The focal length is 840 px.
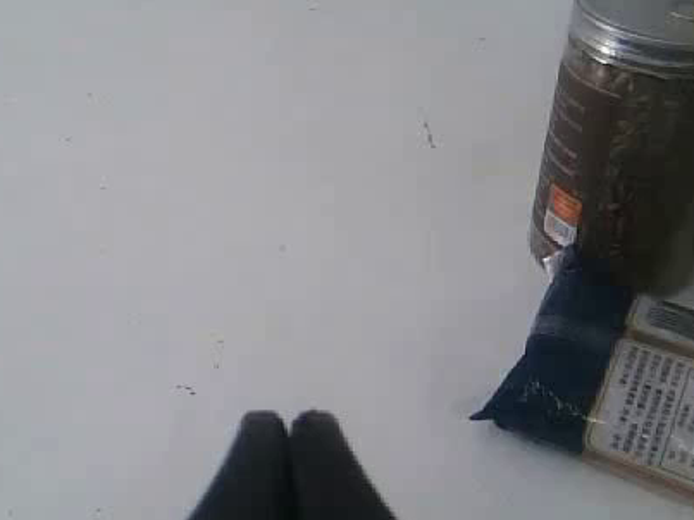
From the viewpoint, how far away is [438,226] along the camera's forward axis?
0.409 m

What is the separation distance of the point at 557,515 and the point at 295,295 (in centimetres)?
14.0

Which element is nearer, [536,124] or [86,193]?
[86,193]

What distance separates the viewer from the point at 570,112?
32.8 cm

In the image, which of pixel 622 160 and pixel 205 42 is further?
pixel 205 42

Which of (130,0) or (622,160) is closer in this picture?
(622,160)

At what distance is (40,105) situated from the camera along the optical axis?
1.655 feet

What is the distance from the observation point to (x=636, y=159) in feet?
1.055

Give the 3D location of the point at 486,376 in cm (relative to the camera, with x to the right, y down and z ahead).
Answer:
(5.3, 4.5, 33.4)

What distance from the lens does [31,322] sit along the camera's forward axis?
0.354 m

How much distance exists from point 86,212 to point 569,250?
9.03 inches

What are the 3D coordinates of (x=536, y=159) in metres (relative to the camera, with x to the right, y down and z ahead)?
(0.099, -0.053, 0.455)

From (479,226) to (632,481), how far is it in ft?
0.491

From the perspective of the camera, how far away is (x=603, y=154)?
0.326 meters

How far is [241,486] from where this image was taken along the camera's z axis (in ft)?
0.304

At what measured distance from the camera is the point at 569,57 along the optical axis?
0.322 meters

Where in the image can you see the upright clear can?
(650, 131)

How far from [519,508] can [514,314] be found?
9.6 centimetres
